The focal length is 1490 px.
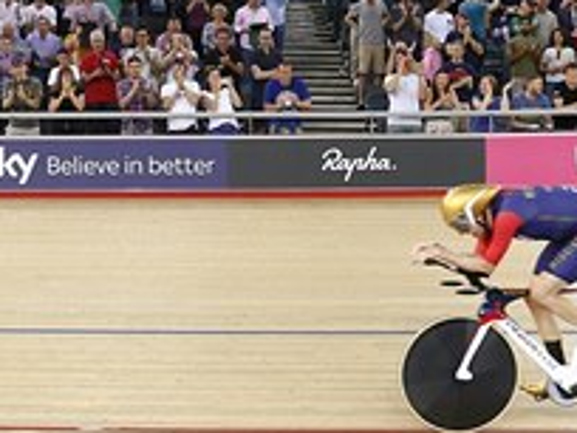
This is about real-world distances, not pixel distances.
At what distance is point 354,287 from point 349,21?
7546 millimetres

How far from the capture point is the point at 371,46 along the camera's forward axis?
17096 millimetres

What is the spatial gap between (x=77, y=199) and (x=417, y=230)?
403 cm

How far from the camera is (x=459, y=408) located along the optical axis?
7267 mm

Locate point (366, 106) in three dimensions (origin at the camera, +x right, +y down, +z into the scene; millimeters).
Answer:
(883, -1262, 17055)

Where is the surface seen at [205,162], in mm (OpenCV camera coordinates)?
(-887, -570, 15754)

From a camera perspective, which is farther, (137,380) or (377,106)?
(377,106)

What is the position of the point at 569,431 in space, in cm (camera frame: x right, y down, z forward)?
(136, 104, 739)

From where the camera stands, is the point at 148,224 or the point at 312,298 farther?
the point at 148,224

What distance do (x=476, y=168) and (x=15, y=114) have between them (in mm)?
4818

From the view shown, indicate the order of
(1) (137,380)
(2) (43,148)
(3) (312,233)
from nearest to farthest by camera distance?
(1) (137,380), (3) (312,233), (2) (43,148)

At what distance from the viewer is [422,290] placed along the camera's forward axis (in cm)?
1072

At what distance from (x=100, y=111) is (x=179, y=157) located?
0.97 meters

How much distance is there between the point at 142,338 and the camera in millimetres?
9256

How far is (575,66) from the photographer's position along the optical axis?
16.4 metres

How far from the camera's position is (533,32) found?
55.3 ft

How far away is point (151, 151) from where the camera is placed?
51.6 feet

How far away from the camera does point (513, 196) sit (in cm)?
691

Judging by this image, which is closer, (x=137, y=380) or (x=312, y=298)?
(x=137, y=380)

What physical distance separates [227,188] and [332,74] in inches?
164

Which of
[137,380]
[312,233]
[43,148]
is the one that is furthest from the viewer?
[43,148]

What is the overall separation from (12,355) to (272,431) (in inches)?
84.6

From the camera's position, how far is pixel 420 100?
53.6 feet
